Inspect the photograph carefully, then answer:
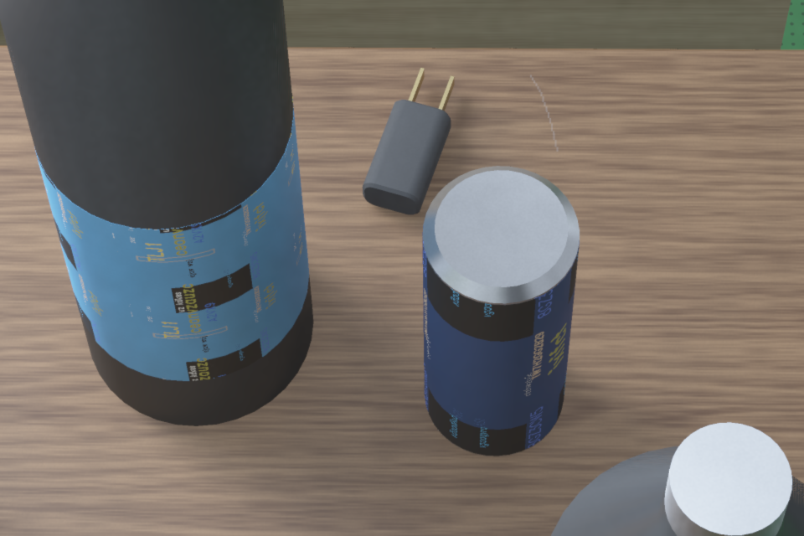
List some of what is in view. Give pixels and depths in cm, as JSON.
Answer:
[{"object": "plug", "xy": [408, 152], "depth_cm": 101.7}]

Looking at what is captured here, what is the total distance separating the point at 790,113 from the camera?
1043mm

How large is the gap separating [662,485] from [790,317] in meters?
0.350

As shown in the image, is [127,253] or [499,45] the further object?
[499,45]

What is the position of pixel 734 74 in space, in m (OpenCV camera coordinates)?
(0.136, -0.079, 1.052)

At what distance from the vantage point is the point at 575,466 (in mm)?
971

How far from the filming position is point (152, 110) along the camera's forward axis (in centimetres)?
78.0

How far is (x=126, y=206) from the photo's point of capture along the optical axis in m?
0.832

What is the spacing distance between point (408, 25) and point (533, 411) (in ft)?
1.938

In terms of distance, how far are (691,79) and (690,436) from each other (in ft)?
1.423

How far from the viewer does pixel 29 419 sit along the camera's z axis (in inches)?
38.71

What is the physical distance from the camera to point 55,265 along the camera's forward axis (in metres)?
1.014

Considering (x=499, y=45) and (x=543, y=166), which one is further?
(x=499, y=45)

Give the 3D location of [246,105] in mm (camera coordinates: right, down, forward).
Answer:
(-48, -51, 804)

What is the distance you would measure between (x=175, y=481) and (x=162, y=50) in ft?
0.821

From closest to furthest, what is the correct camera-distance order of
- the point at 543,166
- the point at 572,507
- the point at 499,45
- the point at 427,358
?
the point at 572,507 → the point at 427,358 → the point at 543,166 → the point at 499,45

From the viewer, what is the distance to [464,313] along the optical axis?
0.871 m

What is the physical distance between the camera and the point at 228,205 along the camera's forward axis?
0.844m
